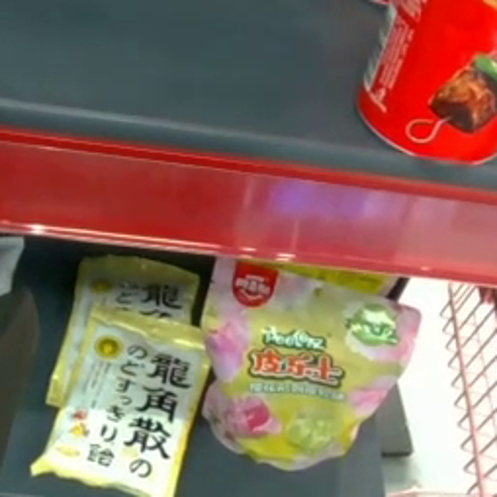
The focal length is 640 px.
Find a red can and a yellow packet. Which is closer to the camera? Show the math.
Red can: at (474, 32), depth ≈ 21.9 cm
Yellow packet: at (118, 443), depth ≈ 59.3 cm
Depths: 21.9 < 59.3
Closer to the camera: red can
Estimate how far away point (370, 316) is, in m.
0.515
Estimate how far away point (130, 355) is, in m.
0.643
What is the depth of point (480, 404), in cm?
53.6
